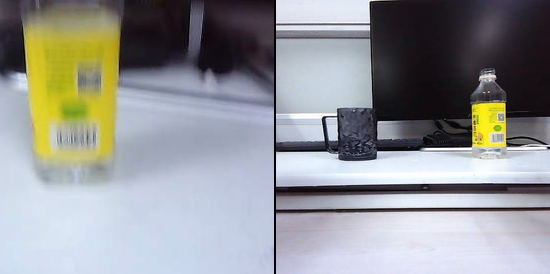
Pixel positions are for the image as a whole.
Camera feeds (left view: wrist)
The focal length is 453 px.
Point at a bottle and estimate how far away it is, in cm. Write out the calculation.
Pixel: (71, 75)
Edges: (27, 72), (118, 72)
Size in pixels = 118 − 27 = 91 px
Real size ≈ 5.5 cm
Distance from the camera = focal length × real size / size in pixels = 453 × 5.5 / 91 = 27.4 cm
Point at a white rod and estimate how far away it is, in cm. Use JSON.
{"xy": [219, 108], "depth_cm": 42.0}
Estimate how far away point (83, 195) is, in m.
0.302
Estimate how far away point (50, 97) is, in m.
0.275
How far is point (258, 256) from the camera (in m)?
0.254
